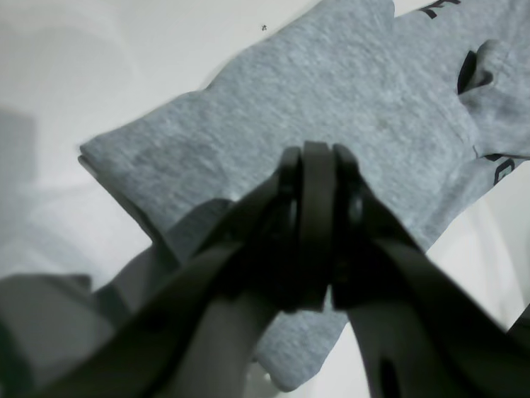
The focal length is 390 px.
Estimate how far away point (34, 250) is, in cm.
18.1
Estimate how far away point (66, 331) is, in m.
0.182
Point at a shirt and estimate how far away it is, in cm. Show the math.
Position in the image: (344, 87)
Endpoints: (300, 17), (438, 236)
Size in the image = √((438 − 300)² + (236 − 17)²) = 259 px
Real size ≈ 19.1 cm
Distance = focal length × real size ÷ size in the image = 390 × 19.1 ÷ 259 = 28.8 cm
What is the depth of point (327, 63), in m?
0.260
